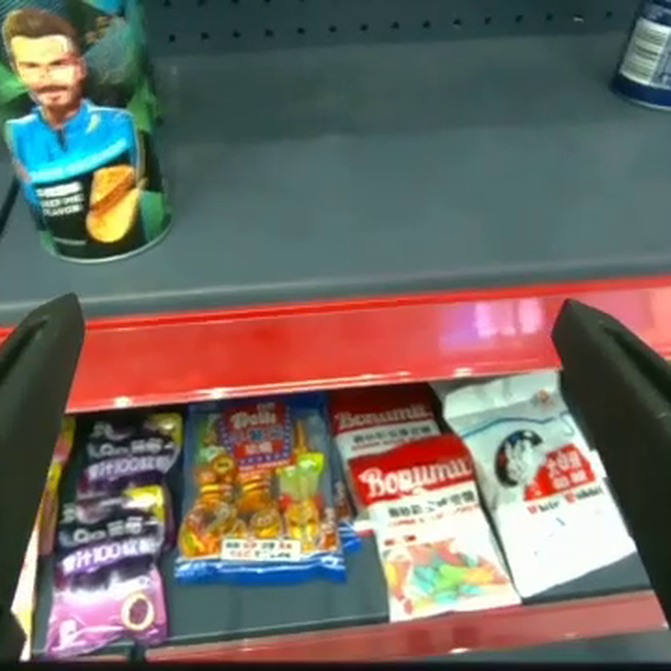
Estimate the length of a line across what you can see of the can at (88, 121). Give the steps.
Actual size: about 6.3 cm
Edges: (5, 135), (156, 111)
Apparent size = sqrt((156 - 5)^2 + (135 - 111)^2) = 153 px
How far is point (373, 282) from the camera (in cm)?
26.8
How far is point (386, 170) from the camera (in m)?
0.343
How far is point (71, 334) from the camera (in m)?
0.120
